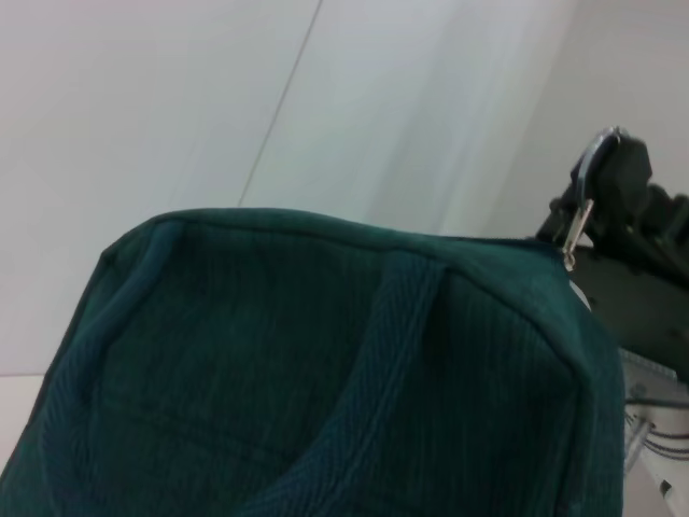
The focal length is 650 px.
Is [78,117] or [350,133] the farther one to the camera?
[350,133]

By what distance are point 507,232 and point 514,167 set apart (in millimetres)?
146

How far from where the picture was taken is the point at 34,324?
51.9 cm

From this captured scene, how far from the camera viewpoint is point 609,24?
54.46 inches

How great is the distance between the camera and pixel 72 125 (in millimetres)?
475

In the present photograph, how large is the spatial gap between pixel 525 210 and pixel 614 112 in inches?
10.62

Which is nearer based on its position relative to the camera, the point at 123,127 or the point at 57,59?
the point at 57,59

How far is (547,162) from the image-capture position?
4.772 feet

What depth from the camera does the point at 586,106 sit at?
1415 millimetres

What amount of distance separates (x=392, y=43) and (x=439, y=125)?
257 millimetres

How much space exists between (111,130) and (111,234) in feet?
0.294

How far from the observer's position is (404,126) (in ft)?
3.098

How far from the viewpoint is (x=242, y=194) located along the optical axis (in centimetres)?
68.0

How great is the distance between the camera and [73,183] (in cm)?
49.5

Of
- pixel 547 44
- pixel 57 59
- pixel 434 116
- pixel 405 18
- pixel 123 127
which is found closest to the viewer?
pixel 57 59

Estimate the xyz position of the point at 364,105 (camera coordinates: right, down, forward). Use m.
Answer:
(0.033, -0.196, 0.822)

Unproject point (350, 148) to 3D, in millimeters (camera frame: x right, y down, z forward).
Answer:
(16, -144, 833)
